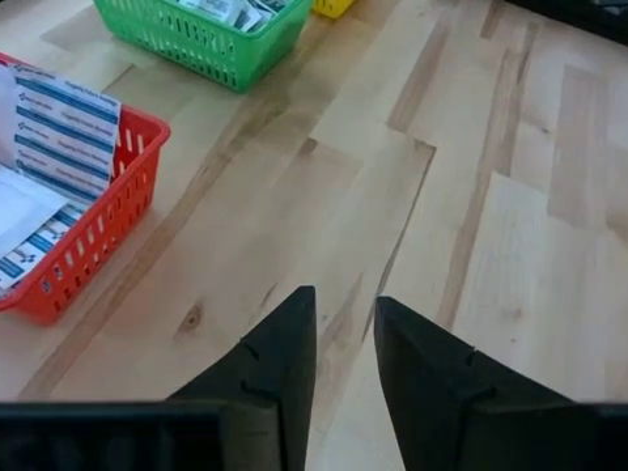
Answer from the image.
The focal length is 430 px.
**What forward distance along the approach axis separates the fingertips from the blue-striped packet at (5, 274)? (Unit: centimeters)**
About 8.1 cm.

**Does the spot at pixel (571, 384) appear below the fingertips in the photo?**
Yes.

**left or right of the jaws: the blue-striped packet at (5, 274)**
Going by the photo, left.

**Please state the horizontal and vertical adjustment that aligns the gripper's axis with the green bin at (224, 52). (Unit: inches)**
Move 2.6 in left and 3.0 in up.

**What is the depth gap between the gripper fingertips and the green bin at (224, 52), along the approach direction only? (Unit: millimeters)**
216 mm forward.

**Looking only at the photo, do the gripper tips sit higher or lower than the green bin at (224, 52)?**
The gripper tips are lower in the photo.

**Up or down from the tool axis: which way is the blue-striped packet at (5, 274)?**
It's down in the gripper's frame.

